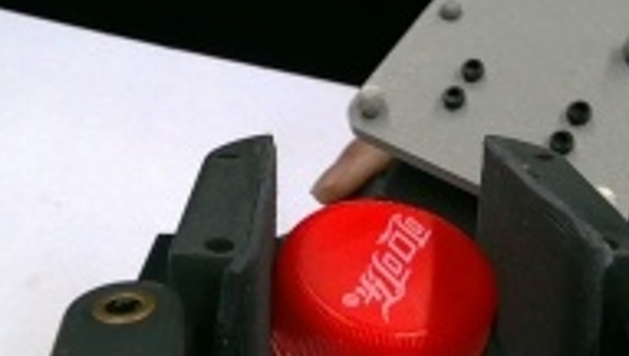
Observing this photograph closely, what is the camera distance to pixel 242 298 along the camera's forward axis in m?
0.079

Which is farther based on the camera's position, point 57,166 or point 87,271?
point 57,166

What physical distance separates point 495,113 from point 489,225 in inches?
1.56

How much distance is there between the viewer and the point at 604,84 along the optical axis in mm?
140

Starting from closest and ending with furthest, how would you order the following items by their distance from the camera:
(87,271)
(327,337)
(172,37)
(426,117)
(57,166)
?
1. (327,337)
2. (426,117)
3. (87,271)
4. (57,166)
5. (172,37)

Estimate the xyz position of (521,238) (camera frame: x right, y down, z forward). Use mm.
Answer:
(28, 8, 96)

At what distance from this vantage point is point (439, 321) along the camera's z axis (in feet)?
0.307

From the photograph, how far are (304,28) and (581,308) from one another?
32.99 inches

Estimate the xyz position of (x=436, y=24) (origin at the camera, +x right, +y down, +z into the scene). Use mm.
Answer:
(27, -33, 156)

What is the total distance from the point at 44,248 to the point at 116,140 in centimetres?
10.2

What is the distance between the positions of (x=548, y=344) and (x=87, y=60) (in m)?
0.475

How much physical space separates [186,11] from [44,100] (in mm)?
492

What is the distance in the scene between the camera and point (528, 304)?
3.73 inches

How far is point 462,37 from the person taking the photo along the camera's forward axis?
6.00 inches

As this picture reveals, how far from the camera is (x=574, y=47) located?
0.145 m

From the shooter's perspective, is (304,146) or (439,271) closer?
(439,271)

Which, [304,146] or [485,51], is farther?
[304,146]

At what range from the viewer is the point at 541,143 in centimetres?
13.8

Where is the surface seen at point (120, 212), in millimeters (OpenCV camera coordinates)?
(-106, 19, 392)

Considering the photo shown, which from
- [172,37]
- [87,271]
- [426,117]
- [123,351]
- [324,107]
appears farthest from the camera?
[172,37]

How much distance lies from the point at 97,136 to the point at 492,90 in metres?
0.342

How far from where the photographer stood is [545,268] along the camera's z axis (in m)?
0.089

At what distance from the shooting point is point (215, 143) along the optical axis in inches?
18.19
